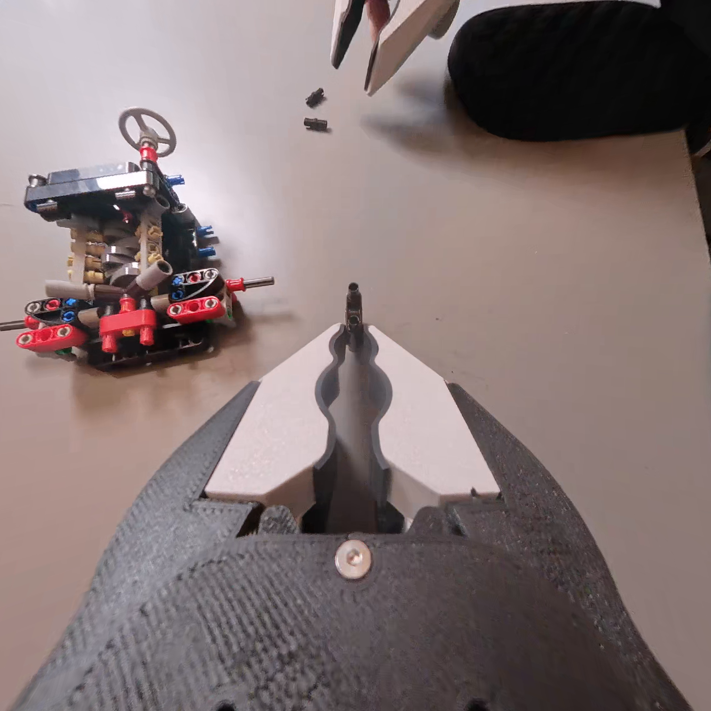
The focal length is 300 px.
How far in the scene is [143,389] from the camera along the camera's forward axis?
15.3 centimetres

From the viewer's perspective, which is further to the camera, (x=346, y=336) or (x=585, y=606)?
(x=346, y=336)

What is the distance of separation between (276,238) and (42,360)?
140 mm

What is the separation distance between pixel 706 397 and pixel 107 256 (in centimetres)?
30.8

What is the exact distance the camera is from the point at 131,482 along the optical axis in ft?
0.46

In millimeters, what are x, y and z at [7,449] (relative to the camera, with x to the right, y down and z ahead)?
(-166, 45, 142)

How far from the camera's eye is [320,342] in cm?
11.7

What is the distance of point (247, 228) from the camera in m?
0.19

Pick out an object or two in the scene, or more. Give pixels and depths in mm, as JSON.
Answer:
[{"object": "partly built lego model", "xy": [123, 269], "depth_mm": 139}, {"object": "dark sleeve", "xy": [577, 69], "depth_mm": 208}]

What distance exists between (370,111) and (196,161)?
0.424 feet

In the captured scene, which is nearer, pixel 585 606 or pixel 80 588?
pixel 585 606

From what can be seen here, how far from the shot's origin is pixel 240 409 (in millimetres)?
85

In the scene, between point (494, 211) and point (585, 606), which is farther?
point (494, 211)

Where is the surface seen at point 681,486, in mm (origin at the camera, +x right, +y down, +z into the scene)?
(155, 63, 142)

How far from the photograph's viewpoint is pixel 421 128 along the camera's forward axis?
21.6 centimetres

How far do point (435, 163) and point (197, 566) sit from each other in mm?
243

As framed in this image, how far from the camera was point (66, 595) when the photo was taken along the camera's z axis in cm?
12.5

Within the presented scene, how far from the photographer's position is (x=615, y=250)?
185mm
